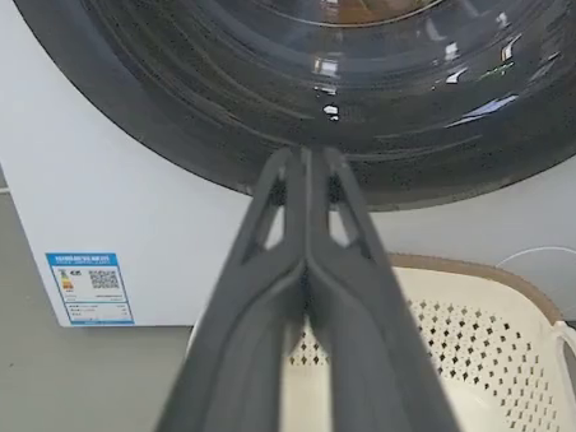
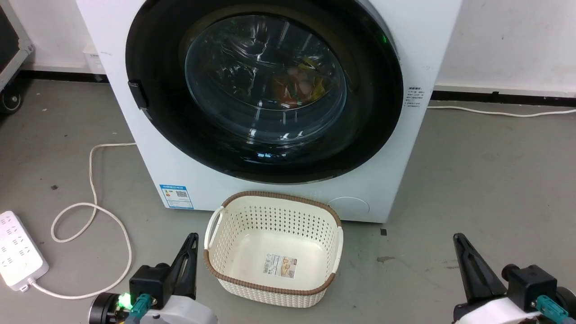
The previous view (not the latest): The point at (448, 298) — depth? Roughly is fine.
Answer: around 0.61 m
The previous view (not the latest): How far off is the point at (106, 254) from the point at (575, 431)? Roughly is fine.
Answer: around 0.43 m
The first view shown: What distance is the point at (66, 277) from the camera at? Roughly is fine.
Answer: around 0.65 m
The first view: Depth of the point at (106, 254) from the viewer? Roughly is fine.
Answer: around 0.62 m
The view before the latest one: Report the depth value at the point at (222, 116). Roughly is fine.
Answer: around 0.47 m
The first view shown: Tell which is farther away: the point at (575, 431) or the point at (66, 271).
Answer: the point at (66, 271)
